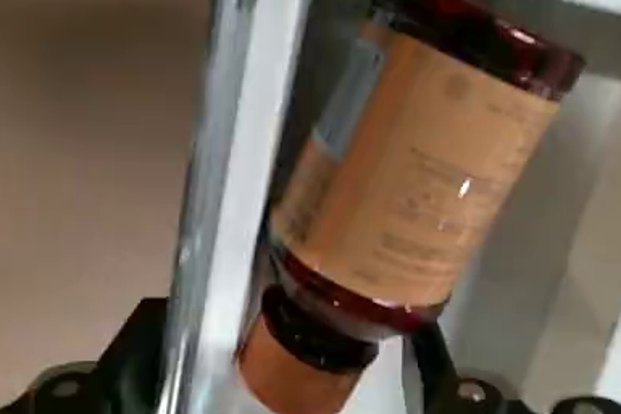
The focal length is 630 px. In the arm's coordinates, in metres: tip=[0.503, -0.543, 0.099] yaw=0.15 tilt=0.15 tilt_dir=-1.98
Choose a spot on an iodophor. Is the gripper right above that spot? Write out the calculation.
Iodophor: at (418, 163)
Spot straight below the gripper: (290, 327)
Offset right in the picture ~ 0.028 m
Offset up in the picture ~ 0.053 m
Picture right, in the arm's axes = (cos(yaw), sin(yaw)) = (cos(0.15), sin(0.15)) = (0.989, 0.149)
Picture up, in the arm's axes = (-sin(yaw), cos(yaw)) = (-0.149, 0.989)
Move = offset right * picture right + offset up * picture up = 0.028 * (0.989, 0.149) + 0.053 * (-0.149, 0.989) = (0.020, 0.057) m
Goal = tip + move = (0.503, -0.543) + (0.020, 0.057) = (0.523, -0.486) m
Length of the move = sqrt(0.020**2 + 0.057**2) = 0.060 m
Lined up (within 0.02 m)? 0.060 >= 0.02, so no
